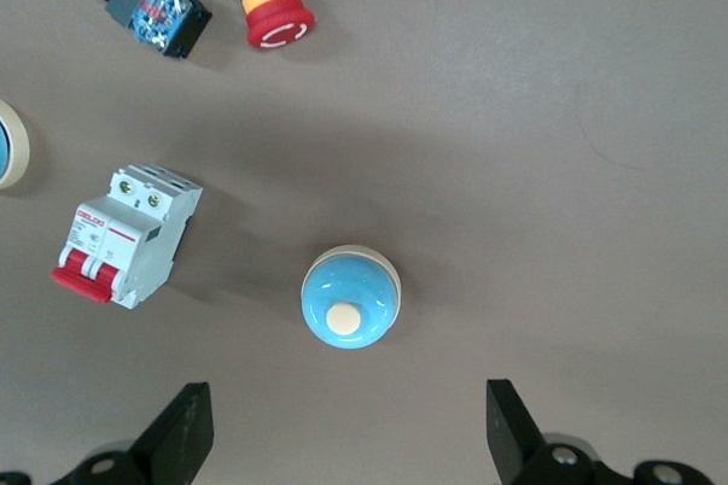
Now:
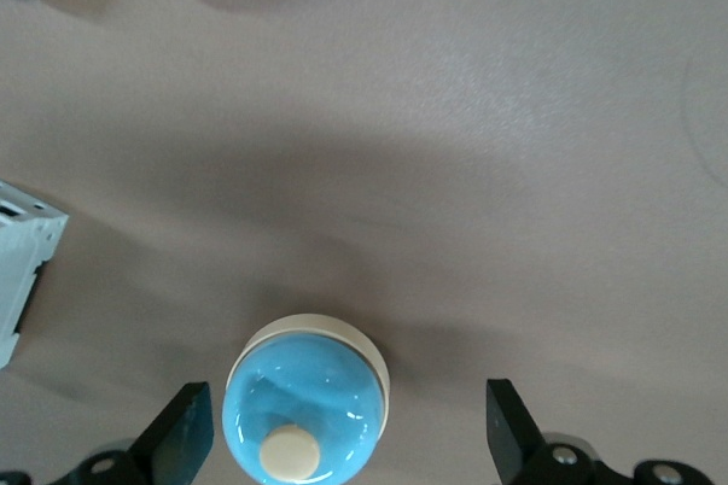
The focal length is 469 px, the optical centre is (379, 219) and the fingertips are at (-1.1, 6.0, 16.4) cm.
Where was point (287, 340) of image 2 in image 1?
[338, 259]
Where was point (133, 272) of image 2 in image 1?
[241, 221]
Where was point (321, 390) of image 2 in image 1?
[360, 286]
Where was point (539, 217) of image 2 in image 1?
[491, 181]
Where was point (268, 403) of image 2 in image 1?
[329, 292]
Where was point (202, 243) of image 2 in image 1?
[283, 202]
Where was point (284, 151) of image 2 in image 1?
[333, 144]
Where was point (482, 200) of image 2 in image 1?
[455, 172]
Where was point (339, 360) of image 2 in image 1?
[370, 270]
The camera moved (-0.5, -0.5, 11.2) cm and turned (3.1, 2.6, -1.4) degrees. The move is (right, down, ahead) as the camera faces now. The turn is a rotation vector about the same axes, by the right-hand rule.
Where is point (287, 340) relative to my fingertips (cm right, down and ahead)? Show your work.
In image 1: (338, 259)
Lens distortion: small
Corrected for the turn = (338, 259) rotated by (-3.1, -2.6, 1.4) degrees = (315, 284)
Disparity in y = 284 - 340 = -56 px
Pixels from centre = 284 - 219 = 65 px
Depth = (focal length × move down - pixels from centre × move ahead) / disparity = (469 × (-0.5) - 65 × 11.2) / (-56) = (-234.5 - 728) / (-56) = -962.5 / (-56) = 17.2 cm
Right of the camera = (x - centre x) × depth / focal length = (287 - 379) × 17.2 / 469 = -3.4 cm
Down from the camera = (y - centre y) × depth / focal length = (340 - 219) × 17.2 / 469 = 4.4 cm
From the fingertips = (right, down, depth) - fingertips = (-3.4, 4.4, 17.2) - (-1.1, 6.0, 16.4) = (-2.3, -1.6, 0.8) cm
Is that point where the fingertips would close? maybe
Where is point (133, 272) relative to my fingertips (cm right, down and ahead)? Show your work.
In image 1: (241, 221)
Lens distortion: small
Corrected for the turn = (241, 221) rotated by (-3.1, -2.6, 1.4) degrees = (217, 243)
Disparity in x = 217 - 133 = 84 px
Pixels from centre = 217 - 379 = -162 px
Depth = (focal length × move right - pixels from centre × move ahead) / disparity = (469 × (-0.5) - (-162) × 11.2) / 84 = (-234.5 - (-1814.4)) / 84 = 1579.9 / 84 = 18.8 cm
Right of the camera = (x - centre x) × depth / focal length = (133 - 379) × 18.8 / 469 = -9.9 cm
Down from the camera = (y - centre y) × depth / focal length = (272 - 219) × 18.8 / 469 = 2.1 cm
From the fingertips = (right, down, depth) - fingertips = (-9.9, 2.1, 18.8) - (-1.1, 6.0, 16.4) = (-8.8, -3.9, 2.4) cm
Is that point where the fingertips would close? no
